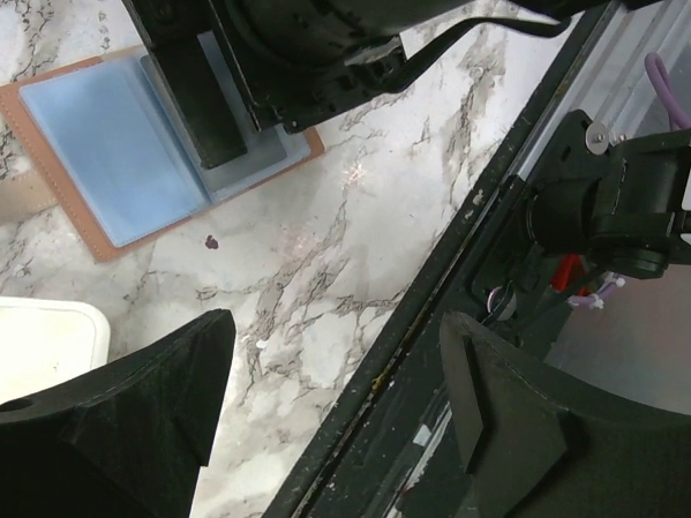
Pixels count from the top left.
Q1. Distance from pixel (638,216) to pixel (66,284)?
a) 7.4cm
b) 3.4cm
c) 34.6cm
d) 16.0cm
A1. c

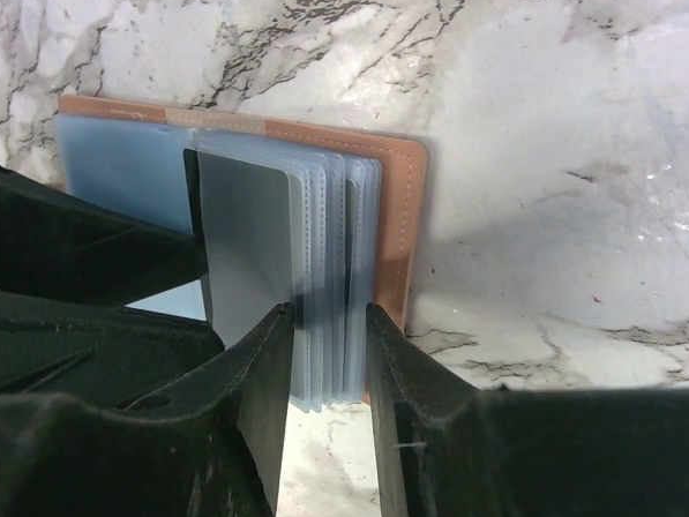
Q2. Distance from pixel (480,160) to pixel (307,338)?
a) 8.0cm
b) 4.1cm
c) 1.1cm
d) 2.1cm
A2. a

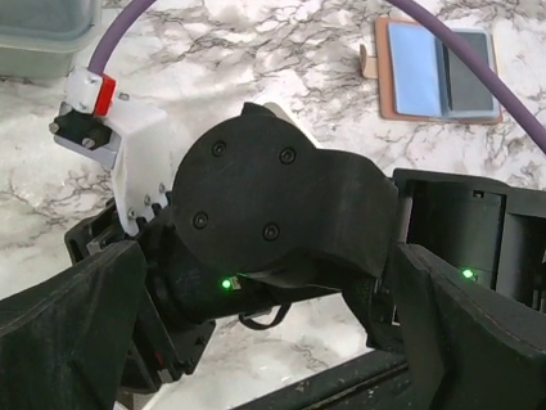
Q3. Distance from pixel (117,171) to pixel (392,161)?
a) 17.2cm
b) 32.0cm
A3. b

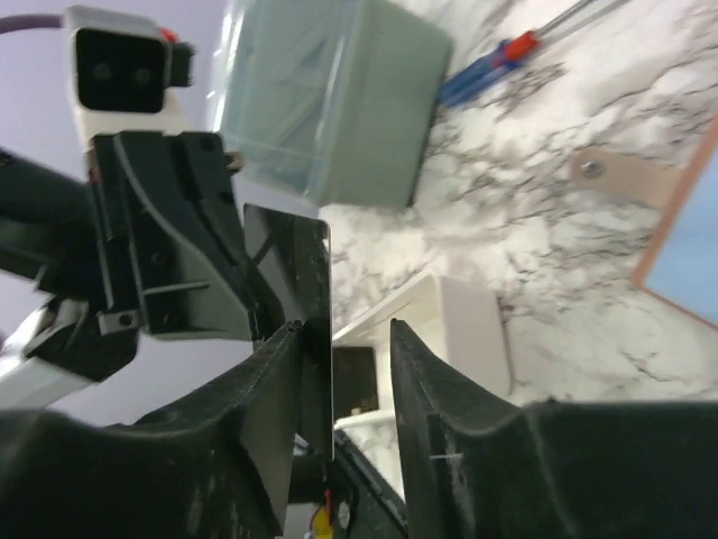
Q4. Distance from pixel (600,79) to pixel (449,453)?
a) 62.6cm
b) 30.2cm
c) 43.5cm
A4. b

